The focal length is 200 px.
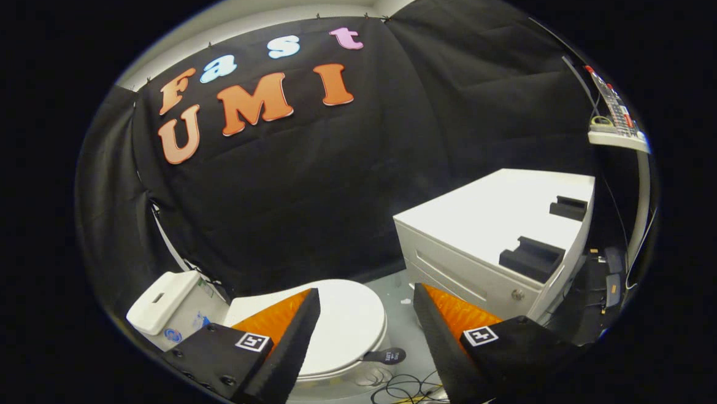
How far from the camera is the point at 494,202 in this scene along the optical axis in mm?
386

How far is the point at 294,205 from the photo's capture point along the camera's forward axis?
1.067 m

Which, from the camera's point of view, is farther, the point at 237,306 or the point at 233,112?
the point at 233,112

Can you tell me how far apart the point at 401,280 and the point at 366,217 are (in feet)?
1.706

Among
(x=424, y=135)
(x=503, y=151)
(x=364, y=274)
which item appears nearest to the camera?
(x=503, y=151)

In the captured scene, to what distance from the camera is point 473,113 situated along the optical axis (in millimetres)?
860

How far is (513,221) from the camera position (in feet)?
0.953

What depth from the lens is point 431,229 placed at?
38.7 cm

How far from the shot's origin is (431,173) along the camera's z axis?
3.890 feet

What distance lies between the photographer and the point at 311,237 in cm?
114.3

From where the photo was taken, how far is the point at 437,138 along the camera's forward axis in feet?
3.735

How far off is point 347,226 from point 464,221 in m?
0.859

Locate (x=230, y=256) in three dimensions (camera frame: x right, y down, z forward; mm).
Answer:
(-852, 400, 1095)

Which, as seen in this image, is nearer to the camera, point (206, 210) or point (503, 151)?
point (503, 151)

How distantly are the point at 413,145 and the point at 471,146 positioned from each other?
0.348 metres

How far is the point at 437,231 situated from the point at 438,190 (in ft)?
3.090

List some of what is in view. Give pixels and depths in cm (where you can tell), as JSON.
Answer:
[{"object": "pale floor", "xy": [399, 300]}, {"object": "black cloth wall", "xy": [335, 177], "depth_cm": 107.3}, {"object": "white toilet", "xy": [335, 342]}, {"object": "white shelf", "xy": [619, 137]}, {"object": "white tank", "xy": [162, 303]}, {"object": "white cabinet", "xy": [488, 226], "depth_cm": 31.4}]

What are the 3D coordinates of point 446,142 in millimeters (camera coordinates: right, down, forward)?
(540, -428, 1117)
